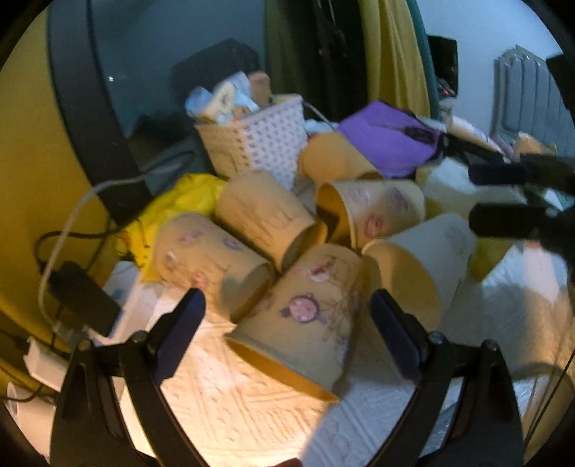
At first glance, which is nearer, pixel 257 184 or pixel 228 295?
pixel 228 295

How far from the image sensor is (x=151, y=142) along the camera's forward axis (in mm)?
257

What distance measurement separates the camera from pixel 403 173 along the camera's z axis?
237 mm

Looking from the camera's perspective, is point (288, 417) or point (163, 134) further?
point (163, 134)

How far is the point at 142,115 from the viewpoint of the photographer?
0.746 feet

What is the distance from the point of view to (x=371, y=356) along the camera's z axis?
0.418ft

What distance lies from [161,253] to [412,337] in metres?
0.17

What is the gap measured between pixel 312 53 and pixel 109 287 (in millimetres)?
925

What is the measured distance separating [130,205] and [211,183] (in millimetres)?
105

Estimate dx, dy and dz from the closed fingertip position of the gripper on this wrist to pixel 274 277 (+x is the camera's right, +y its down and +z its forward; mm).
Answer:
(-8, -1, 37)

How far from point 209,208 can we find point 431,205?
20.5 cm

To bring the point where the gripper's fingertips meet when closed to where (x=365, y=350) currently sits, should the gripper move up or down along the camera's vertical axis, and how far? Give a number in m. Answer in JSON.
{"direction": "down", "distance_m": 0.048}

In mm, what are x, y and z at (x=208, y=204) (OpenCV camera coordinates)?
(-73, -27, 198)

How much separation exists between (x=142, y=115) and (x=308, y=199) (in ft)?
0.85

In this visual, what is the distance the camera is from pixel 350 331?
0.329ft

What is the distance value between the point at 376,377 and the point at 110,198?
0.29 meters

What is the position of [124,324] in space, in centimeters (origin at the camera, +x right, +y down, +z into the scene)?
(-14.5, 8.3, 14.7)

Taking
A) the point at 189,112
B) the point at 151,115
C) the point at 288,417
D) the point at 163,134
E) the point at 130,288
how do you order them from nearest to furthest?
1. the point at 288,417
2. the point at 130,288
3. the point at 189,112
4. the point at 151,115
5. the point at 163,134

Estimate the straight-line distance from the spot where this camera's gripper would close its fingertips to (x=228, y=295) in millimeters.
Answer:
37

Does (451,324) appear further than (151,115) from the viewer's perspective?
No

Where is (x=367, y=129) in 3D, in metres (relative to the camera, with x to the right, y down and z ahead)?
(0.127, -0.162, 0.300)

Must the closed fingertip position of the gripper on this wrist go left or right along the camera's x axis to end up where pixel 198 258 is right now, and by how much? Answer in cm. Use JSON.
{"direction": "left", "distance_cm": 6.1}

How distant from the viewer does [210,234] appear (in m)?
0.16

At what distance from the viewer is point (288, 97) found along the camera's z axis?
0.22 meters

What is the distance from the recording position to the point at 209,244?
0.498ft

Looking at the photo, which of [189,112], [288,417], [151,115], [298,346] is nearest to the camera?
[298,346]

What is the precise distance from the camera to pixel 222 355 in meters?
0.15
